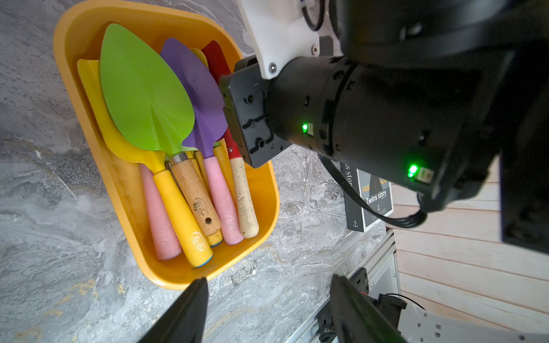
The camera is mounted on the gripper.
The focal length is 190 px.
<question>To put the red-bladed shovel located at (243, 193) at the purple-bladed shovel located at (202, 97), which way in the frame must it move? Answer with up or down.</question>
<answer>Up.</answer>
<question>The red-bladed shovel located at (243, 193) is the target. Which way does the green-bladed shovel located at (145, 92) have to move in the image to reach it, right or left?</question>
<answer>Right.</answer>
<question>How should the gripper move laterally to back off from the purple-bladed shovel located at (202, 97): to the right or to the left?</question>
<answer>Right.</answer>
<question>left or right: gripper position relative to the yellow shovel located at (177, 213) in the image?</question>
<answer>Right.</answer>
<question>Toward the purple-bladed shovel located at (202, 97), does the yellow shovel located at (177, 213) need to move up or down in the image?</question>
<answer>Up.</answer>
